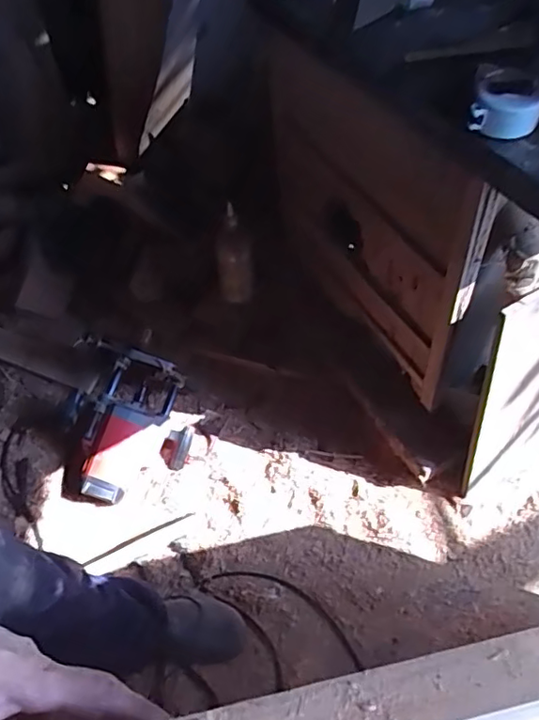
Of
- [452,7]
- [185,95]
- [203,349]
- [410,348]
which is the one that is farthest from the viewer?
[185,95]

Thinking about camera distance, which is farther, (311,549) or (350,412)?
(350,412)

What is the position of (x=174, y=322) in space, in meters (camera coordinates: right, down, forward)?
(-0.239, -0.092, 1.436)

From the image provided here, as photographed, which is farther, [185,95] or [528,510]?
[185,95]

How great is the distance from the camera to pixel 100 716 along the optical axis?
0.931 feet

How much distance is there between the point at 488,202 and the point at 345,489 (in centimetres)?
68.8

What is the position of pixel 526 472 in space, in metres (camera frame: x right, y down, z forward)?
(0.545, 0.239, 1.229)

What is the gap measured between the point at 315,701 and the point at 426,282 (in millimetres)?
760

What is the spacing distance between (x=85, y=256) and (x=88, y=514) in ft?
2.366

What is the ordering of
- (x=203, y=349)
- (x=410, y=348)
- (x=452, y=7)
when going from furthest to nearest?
(x=203, y=349) > (x=410, y=348) > (x=452, y=7)

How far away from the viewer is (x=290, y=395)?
4.457ft

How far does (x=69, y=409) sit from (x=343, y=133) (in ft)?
2.543

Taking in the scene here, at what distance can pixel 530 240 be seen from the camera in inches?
31.03

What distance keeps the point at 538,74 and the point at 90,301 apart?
1.253 m

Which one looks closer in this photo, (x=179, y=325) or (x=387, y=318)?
(x=387, y=318)

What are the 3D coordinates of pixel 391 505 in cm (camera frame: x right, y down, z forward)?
(25.3, 30.3, 119.3)

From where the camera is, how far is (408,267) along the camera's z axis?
973 millimetres

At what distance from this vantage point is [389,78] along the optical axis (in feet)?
2.225

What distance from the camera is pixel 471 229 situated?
74.9 centimetres

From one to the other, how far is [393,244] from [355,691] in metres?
0.830

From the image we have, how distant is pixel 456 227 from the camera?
0.798 m

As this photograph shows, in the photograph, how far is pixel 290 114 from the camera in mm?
1151

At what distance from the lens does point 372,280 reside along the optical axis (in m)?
1.136
